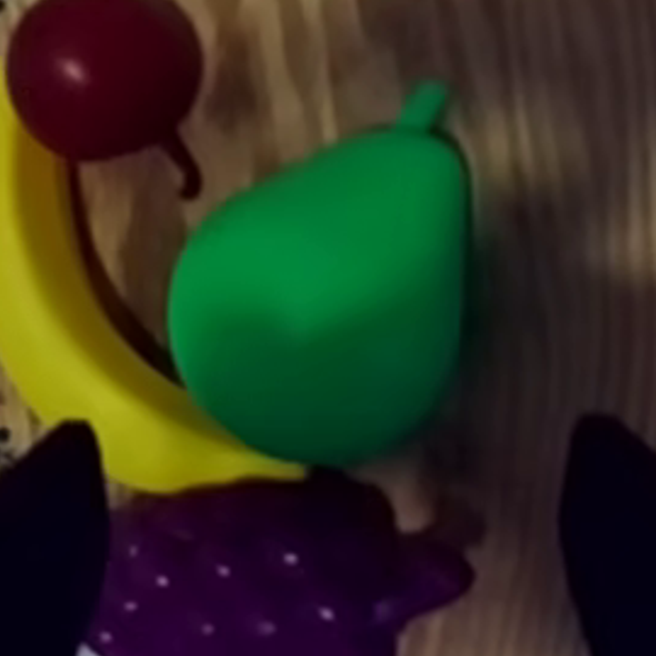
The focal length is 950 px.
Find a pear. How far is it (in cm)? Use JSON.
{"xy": [317, 290], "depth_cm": 19.0}
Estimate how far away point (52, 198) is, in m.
0.251
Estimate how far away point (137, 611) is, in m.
0.213
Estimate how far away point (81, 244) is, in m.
0.266
